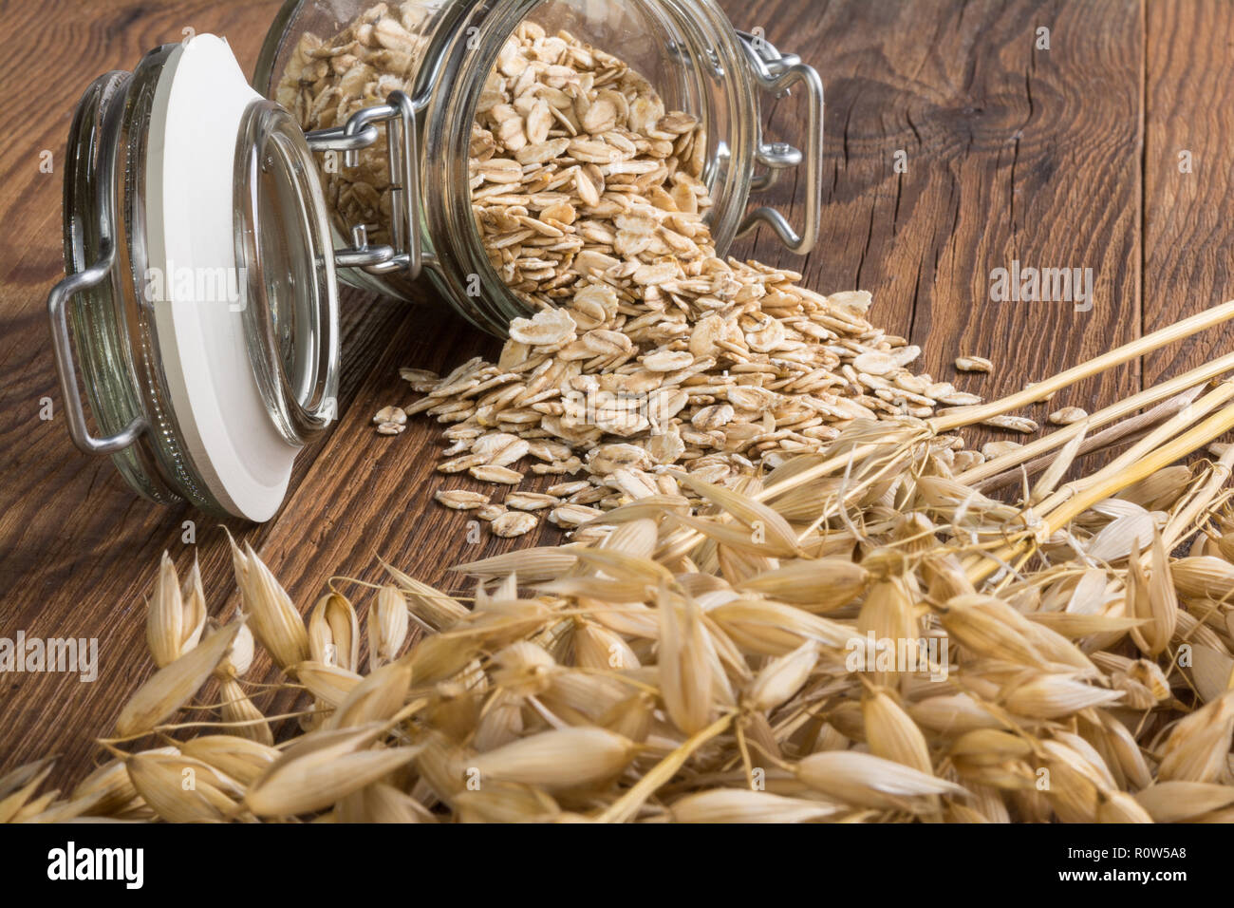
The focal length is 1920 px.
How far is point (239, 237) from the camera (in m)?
0.374
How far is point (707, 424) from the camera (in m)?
0.412
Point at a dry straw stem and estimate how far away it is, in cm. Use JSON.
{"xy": [1065, 438], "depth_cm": 35.8}
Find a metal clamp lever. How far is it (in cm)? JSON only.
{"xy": [91, 277], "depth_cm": 35.0}
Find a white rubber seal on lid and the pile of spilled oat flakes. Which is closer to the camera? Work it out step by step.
White rubber seal on lid: pixel (206, 279), depth ≈ 36.5 cm
Pile of spilled oat flakes: pixel (613, 295), depth ≈ 43.2 cm
Comparison: 36.5 < 43.2
Answer: white rubber seal on lid
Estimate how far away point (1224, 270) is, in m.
0.472
